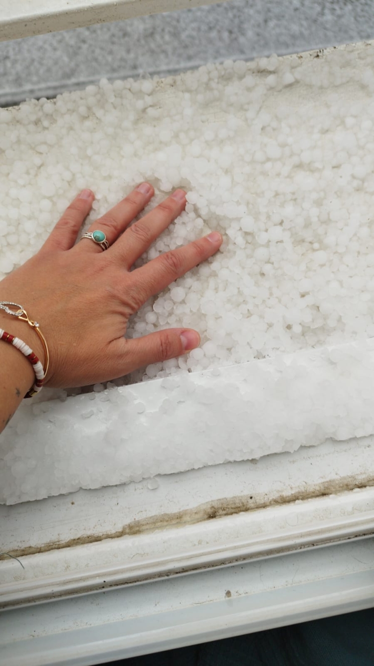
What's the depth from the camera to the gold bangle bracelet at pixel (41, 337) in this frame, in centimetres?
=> I'd say 38.0 centimetres.
